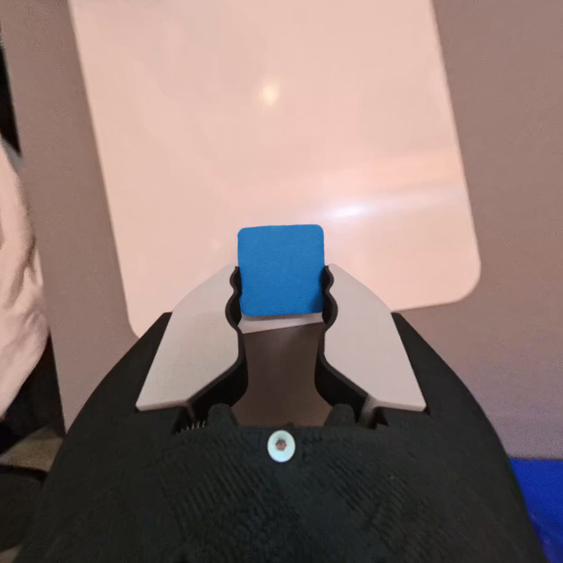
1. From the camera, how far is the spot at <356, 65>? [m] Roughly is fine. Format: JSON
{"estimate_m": 0.15}
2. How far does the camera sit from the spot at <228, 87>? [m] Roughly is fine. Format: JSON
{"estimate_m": 0.16}
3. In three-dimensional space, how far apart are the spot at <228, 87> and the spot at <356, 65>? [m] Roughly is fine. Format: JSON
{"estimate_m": 0.08}
